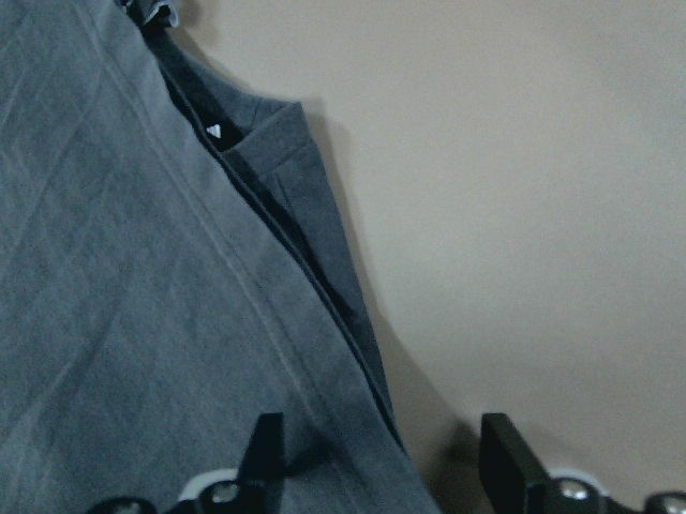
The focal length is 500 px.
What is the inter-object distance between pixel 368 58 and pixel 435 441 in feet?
0.465

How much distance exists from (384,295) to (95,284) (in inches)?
4.66

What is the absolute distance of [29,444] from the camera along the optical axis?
0.630 ft

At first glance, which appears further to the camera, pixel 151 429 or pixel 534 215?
pixel 151 429

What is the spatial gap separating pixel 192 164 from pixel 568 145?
5.32 inches

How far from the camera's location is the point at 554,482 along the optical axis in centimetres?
10.6

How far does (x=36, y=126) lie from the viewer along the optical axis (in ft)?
0.728

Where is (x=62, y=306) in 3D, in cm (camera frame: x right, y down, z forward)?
(-11.5, 2.1, 20.3)

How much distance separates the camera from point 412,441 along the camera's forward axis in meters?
0.155

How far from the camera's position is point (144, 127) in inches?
8.03

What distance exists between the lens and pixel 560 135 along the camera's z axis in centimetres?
16.3

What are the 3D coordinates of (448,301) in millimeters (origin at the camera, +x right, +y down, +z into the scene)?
(34, 15, 162)

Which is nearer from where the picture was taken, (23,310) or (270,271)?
(270,271)

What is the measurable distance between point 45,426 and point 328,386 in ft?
0.385

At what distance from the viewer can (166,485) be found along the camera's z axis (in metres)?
0.177

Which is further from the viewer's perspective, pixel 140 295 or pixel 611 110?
pixel 140 295

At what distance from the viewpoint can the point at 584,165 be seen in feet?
0.517
